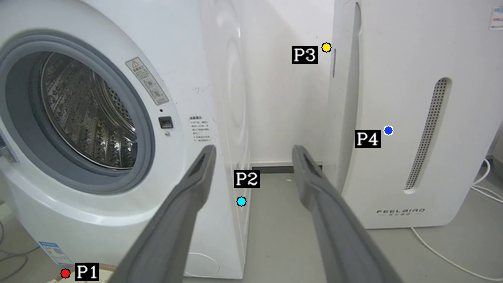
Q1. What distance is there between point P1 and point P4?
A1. They're about 85 cm apart.

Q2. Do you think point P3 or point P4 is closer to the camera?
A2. point P4

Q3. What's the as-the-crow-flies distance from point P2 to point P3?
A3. Around 63 cm, point to point.

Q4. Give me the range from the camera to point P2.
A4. It's 53 cm away.

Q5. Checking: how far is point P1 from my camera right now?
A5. The depth is 43 cm.

